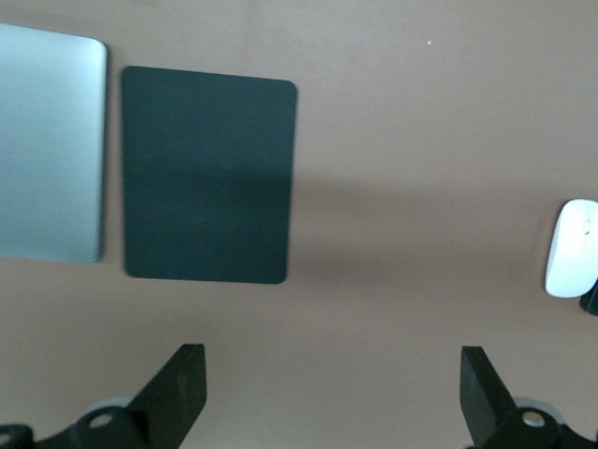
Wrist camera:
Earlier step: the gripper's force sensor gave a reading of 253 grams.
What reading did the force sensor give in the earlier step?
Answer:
253 grams
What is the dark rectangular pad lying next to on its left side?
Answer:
It is next to a flat silver object that looks like a closed laptop.
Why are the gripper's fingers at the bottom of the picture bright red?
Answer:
They aren't red; they're black.
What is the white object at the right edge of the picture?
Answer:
Mouse
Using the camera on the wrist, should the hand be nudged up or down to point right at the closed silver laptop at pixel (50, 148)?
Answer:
Up.
